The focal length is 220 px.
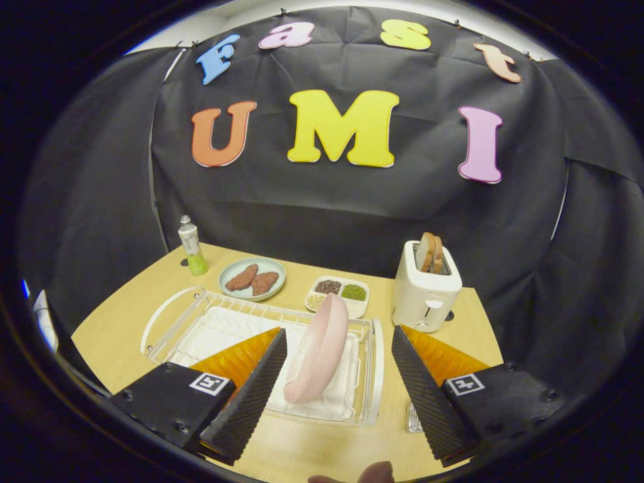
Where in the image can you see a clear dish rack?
(176, 320)

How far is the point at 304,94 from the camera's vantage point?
1.772 feet

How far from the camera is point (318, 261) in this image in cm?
80.3

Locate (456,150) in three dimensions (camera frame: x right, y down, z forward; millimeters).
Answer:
(406, -331, 516)

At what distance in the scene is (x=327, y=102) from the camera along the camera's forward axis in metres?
0.544

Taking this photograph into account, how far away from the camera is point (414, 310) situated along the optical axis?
397mm

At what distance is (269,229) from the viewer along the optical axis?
0.796 metres

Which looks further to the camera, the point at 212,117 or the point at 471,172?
the point at 212,117

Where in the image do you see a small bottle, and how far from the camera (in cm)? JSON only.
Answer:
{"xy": [191, 245], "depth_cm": 58.4}

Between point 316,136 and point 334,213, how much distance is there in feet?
0.983

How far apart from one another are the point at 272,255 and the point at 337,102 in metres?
0.680

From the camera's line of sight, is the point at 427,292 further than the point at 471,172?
No

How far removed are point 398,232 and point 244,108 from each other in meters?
0.748

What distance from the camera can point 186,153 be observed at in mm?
716

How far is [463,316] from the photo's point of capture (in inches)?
18.34

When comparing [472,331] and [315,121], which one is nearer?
[472,331]

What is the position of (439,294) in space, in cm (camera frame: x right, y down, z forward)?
(22.5, 11.8, 36.0)

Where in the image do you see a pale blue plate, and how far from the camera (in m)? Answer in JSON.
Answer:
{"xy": [252, 278], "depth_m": 0.617}

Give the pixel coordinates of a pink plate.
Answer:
[318, 349]

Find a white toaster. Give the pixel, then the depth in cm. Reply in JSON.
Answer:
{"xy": [426, 290], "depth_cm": 36.9}

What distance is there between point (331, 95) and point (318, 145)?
0.681 ft

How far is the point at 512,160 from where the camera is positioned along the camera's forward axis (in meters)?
0.455
